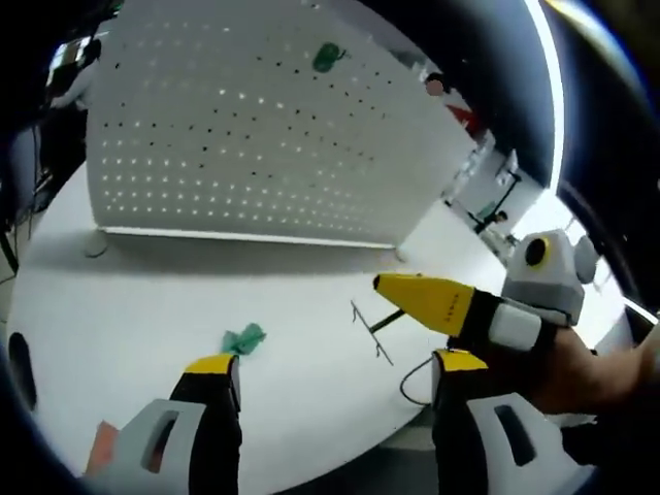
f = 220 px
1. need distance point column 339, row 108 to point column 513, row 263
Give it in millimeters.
280 millimeters
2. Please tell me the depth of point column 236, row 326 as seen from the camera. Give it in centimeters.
25.1 centimeters
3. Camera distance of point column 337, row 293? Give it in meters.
0.383 meters
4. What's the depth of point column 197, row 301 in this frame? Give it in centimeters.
24.4 centimeters
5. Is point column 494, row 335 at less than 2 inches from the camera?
No
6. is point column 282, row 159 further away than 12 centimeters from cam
Yes
